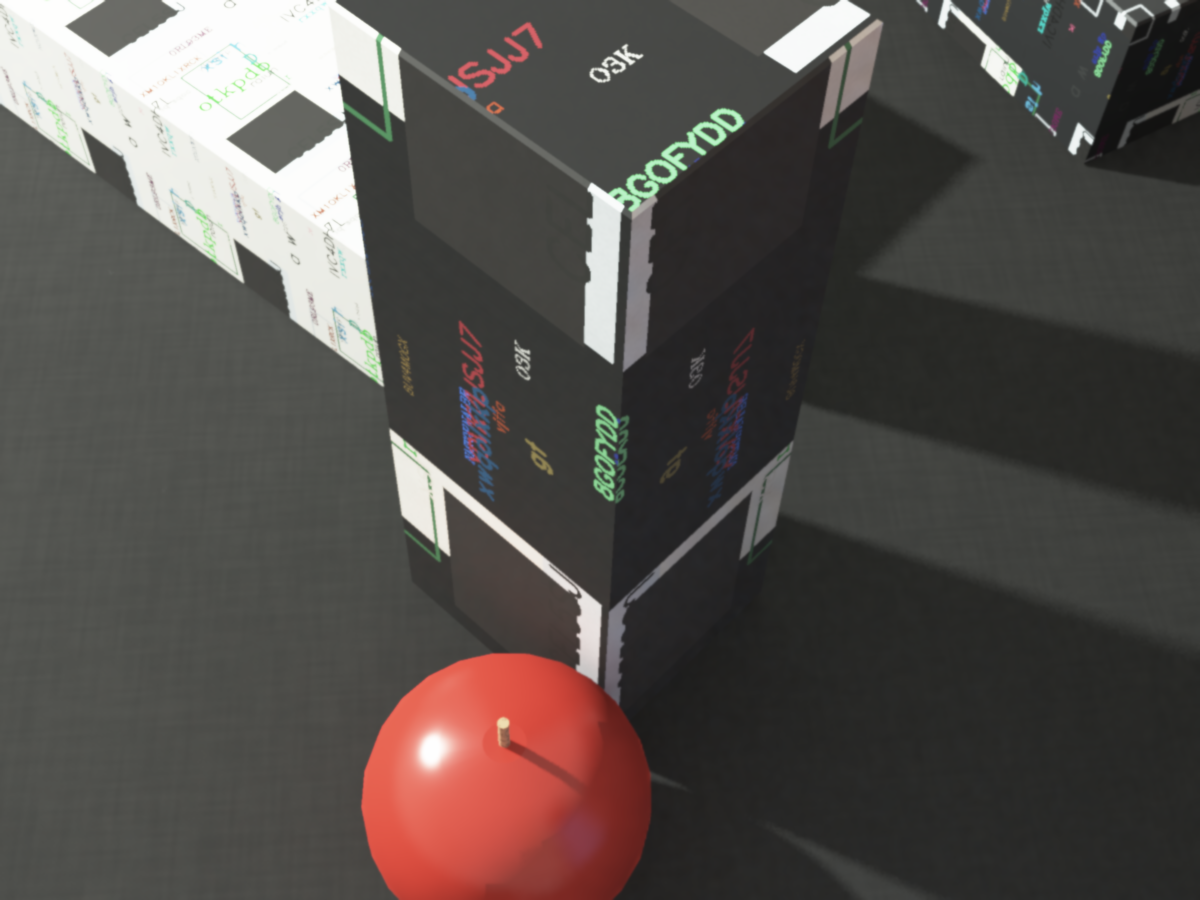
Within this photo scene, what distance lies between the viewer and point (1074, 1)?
51.9 centimetres

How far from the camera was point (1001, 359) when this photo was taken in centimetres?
50.1

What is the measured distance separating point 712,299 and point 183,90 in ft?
0.784

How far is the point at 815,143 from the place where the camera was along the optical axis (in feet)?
0.962

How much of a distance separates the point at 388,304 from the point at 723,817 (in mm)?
163

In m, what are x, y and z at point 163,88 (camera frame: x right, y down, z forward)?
(-0.129, -0.107, 0.475)

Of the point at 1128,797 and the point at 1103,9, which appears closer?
the point at 1128,797

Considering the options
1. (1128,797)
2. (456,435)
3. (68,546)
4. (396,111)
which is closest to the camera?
(396,111)

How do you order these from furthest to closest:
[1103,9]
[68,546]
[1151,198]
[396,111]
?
[1151,198]
[1103,9]
[68,546]
[396,111]

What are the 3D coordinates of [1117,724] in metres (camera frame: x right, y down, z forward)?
(0.139, 0.074, 0.432)

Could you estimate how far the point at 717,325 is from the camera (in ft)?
1.016

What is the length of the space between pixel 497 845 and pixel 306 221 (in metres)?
0.190

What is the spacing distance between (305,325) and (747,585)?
163mm

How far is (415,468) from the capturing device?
1.292ft

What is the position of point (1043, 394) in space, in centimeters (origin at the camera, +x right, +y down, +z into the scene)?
(13.6, -1.7, 49.4)

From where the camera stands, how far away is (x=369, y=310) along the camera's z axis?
46.0cm

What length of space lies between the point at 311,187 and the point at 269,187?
0.039 ft

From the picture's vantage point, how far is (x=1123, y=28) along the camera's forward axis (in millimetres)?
505

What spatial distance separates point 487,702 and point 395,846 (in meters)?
0.038

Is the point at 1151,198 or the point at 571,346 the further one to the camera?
the point at 1151,198

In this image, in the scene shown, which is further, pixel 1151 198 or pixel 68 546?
pixel 1151 198

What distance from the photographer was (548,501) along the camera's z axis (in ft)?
1.143

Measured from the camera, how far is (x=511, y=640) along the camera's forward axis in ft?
1.382
